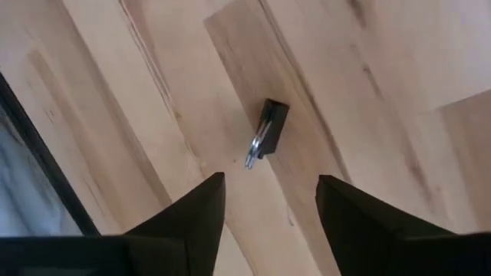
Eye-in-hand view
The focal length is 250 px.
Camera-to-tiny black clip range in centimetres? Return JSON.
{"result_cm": 15.0}
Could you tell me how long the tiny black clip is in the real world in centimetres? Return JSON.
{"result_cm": 3.9}
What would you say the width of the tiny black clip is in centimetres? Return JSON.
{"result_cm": 1.5}
